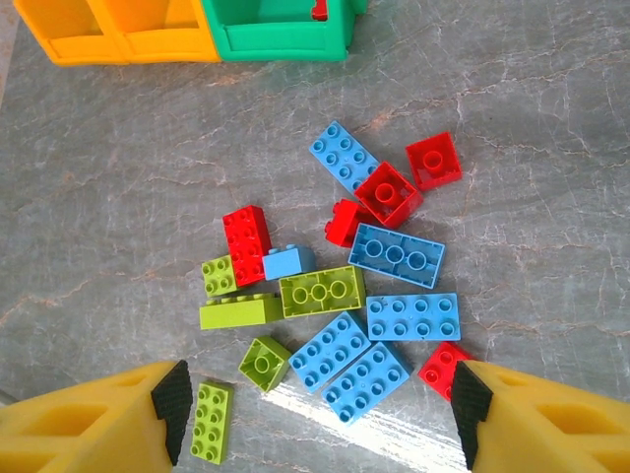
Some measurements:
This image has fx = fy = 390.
If the goal is to get the red lego located at (434,162) farther from the photo's vertical midline, should I tap its left or right side? left
Suppose the image is mirrored across its vertical midline. Is the red lego located at (434,162) then left or right of centre? left
